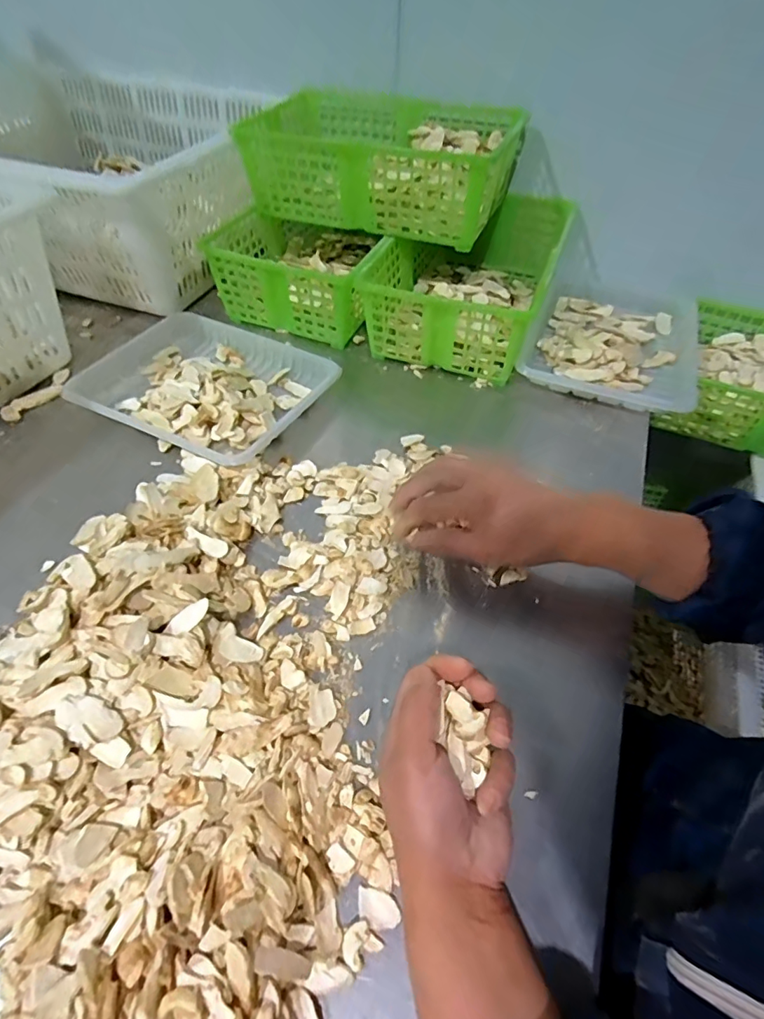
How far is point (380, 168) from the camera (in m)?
0.64
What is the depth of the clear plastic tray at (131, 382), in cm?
58.5
